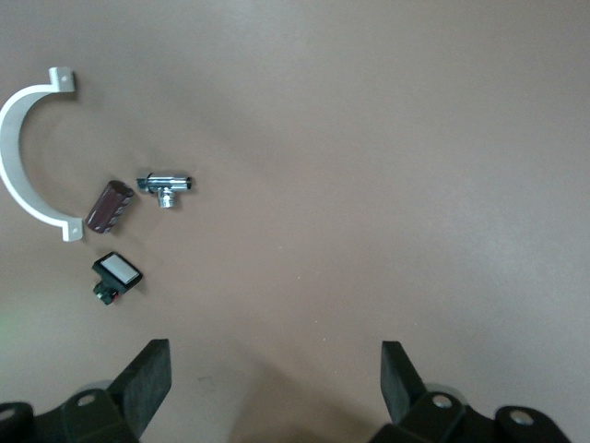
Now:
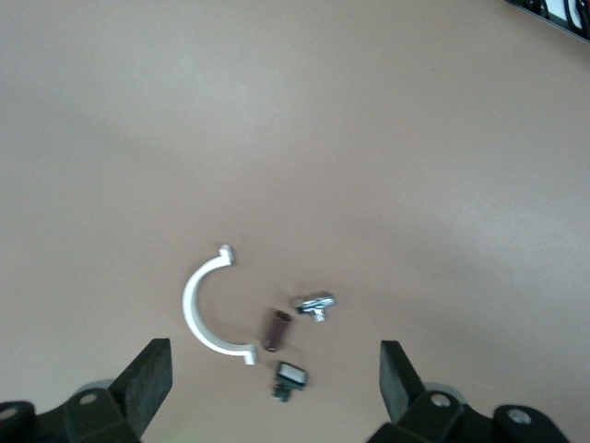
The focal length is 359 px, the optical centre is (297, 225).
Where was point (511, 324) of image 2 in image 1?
[414, 286]
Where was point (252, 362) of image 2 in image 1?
[69, 238]
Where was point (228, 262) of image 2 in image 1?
[57, 92]
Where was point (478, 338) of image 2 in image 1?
[368, 292]
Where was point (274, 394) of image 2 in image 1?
[92, 290]
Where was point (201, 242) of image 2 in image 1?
[36, 55]
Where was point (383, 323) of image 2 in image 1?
[251, 237]
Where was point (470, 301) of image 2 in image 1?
[370, 240]
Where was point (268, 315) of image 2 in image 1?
[104, 183]
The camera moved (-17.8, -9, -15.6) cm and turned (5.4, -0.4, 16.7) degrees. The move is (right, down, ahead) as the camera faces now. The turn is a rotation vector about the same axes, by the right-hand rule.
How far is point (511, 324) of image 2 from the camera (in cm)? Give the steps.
In image 1: (414, 286)
Lens distortion: small
Corrected for the turn = (414, 286) rotated by (-5.4, 0.4, -16.7) degrees = (436, 284)
Parallax in x = 436 - 511 = -75 px
Pixels from centre = 436 - 297 = 139 px
Depth = (focal length * move right - pixels from centre * move ahead) / parallax = (359 * (-17.8) - 139 * (-15.6)) / (-75) = (-6390.2 - (-2168.4)) / (-75) = -4221.8 / (-75) = 56.3 cm
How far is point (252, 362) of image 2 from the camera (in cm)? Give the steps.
In image 1: (69, 238)
Lens distortion: small
Corrected for the turn = (69, 238) rotated by (-5.4, 0.4, -16.7) degrees = (87, 337)
Parallax in x = 87 - 252 = -165 px
Pixels from centre = 87 - 297 = -210 px
Depth = (focal length * move right - pixels from centre * move ahead) / parallax = (359 * (-17.8) - (-210) * (-15.6)) / (-165) = (-6390.2 - 3276) / (-165) = -9666.2 / (-165) = 58.6 cm
